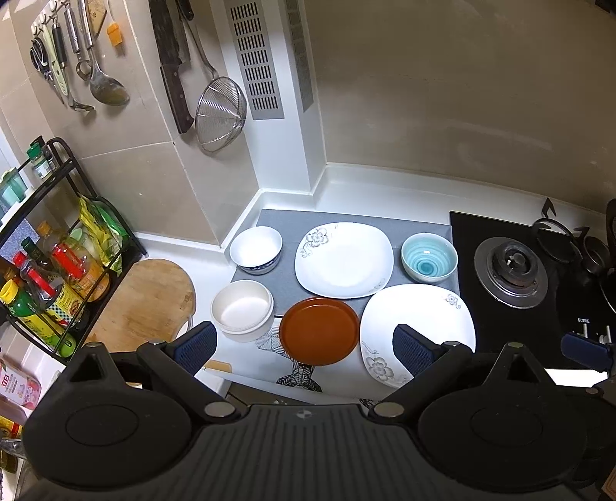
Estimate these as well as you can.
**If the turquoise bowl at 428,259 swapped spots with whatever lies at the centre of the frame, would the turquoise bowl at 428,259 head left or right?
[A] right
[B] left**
B

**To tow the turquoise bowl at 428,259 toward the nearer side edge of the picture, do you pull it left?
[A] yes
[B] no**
B

